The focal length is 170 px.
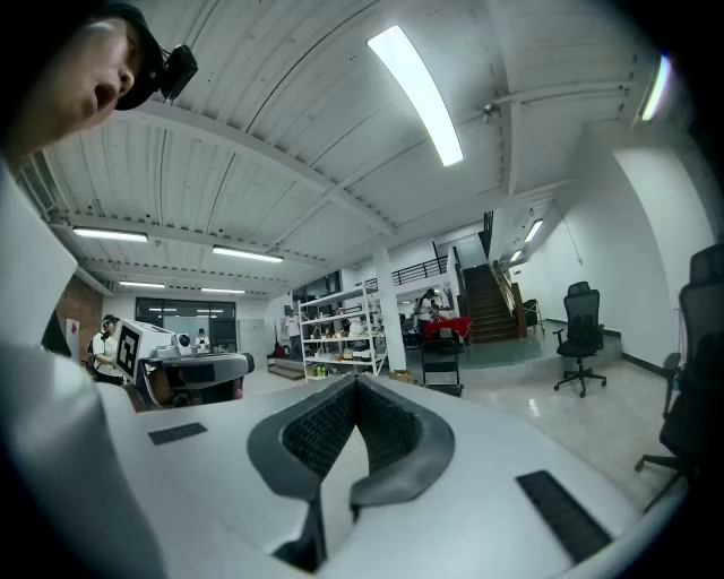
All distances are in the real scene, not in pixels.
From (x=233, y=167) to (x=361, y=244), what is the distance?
2595 millimetres

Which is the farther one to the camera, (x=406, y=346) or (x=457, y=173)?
(x=406, y=346)

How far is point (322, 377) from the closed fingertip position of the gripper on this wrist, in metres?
3.860

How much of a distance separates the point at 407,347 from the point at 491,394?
3.234 metres

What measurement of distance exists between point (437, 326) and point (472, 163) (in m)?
2.902

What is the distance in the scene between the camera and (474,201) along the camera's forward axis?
2.184 metres

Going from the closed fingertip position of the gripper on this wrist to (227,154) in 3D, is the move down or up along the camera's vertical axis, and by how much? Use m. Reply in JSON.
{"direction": "up", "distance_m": 1.368}

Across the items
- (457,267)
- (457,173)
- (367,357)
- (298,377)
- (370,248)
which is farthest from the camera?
(457,267)

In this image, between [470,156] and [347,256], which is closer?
[470,156]

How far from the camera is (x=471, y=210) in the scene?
88.65 inches

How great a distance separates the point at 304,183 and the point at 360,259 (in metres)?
2.237

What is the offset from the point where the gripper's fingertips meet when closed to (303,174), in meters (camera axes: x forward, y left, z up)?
(1.359, 0.524, 1.231)

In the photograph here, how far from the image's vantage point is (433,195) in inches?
85.87

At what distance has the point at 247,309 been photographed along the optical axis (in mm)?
5591

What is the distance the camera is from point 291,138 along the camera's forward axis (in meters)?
1.171

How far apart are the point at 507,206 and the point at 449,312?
2.957 m

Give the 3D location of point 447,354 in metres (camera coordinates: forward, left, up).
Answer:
(3.415, -2.009, -1.380)

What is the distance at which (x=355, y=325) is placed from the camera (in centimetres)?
298.7

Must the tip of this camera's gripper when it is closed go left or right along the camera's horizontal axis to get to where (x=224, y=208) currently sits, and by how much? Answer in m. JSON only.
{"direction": "left", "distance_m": 1.747}

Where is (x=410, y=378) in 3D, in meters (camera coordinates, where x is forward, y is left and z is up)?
(2.445, -0.830, -1.343)

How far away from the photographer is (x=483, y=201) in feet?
6.915

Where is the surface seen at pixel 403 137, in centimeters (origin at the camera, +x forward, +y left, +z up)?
(128.7, -44.9, 150.6)

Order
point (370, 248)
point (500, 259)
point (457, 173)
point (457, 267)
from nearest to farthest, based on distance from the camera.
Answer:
point (457, 173) → point (370, 248) → point (500, 259) → point (457, 267)

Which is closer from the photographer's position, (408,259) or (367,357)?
(367,357)

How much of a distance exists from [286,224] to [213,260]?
211.5 centimetres

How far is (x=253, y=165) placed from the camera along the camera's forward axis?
1347mm

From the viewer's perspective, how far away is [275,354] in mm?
5979
